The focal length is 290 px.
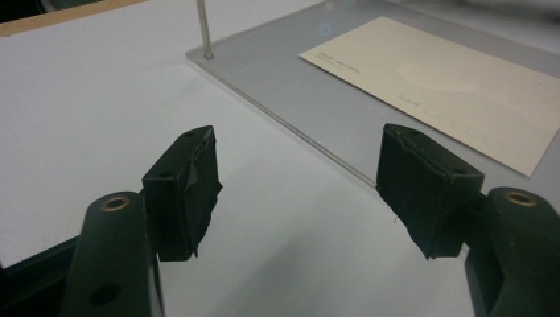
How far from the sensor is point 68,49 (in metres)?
0.254

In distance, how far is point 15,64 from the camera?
9.24 inches

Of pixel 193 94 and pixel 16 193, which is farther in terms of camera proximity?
pixel 193 94

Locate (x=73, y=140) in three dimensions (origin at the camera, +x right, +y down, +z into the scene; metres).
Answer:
(-0.128, -0.011, 0.176)

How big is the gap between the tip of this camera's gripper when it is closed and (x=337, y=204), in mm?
55

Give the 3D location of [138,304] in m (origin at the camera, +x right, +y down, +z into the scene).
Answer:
(-0.023, 0.024, 0.047)

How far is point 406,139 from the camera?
0.092 m

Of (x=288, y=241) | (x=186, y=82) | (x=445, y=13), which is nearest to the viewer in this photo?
(x=288, y=241)

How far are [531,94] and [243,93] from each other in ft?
0.718

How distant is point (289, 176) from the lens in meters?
0.160

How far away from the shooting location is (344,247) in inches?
5.18

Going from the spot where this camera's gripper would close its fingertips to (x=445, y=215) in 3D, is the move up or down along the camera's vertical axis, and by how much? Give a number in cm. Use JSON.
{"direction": "down", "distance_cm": 2.0}

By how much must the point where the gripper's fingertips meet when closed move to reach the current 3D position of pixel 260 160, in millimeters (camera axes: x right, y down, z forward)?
(-16, 6, 60)

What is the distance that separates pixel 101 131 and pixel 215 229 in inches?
4.24

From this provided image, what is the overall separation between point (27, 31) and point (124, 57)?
0.121 meters

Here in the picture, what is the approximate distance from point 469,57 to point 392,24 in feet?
0.283

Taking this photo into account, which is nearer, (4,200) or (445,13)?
(4,200)

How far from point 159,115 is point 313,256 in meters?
0.138

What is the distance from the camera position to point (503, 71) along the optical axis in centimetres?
24.0

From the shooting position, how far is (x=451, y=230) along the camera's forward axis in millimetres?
77

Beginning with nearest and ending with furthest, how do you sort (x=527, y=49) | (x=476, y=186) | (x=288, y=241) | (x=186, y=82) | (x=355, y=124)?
(x=476, y=186) < (x=288, y=241) < (x=355, y=124) < (x=186, y=82) < (x=527, y=49)

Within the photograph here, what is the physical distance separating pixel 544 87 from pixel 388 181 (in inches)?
8.65

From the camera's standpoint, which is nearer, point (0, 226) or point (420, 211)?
point (420, 211)

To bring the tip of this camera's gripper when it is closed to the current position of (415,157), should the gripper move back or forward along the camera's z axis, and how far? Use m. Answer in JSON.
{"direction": "back", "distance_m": 0.023}

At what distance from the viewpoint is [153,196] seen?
0.073m

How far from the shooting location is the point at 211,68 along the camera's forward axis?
236 millimetres

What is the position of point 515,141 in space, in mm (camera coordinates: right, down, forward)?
(149, -11, 180)
